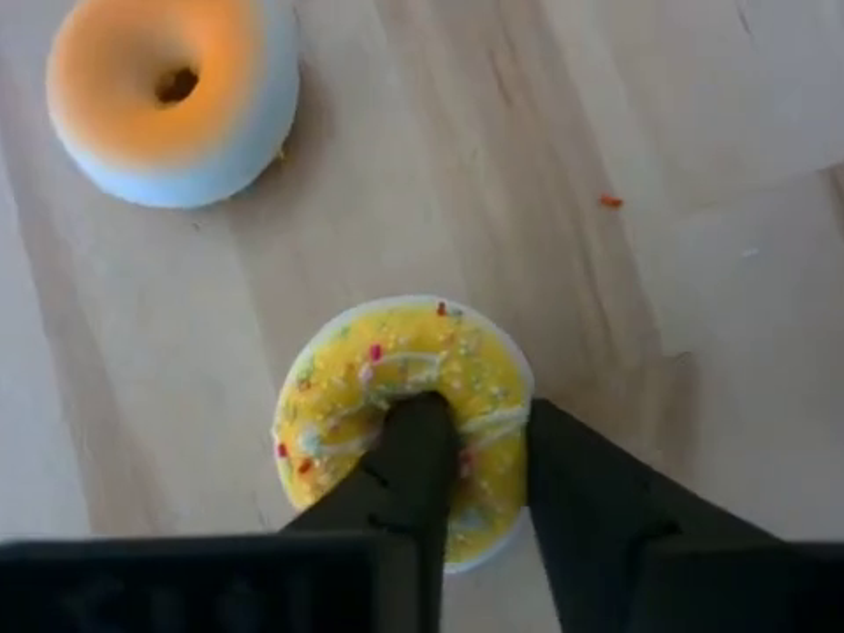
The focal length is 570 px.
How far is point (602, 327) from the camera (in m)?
0.114
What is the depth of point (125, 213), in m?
0.123
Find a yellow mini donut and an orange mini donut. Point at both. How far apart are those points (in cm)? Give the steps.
Yellow mini donut: pixel (407, 345), depth ≈ 9.7 cm
Orange mini donut: pixel (173, 76), depth ≈ 11.2 cm
Offset across the image ≈ 7.1 cm
Depth offset = 11.2 - 9.7 = 1.5 cm
Total distance = sqrt(offset across the image^2 + depth offset^2) = sqrt(7.1^2 + 1.5^2) = 7.3 cm
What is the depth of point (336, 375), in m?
0.098
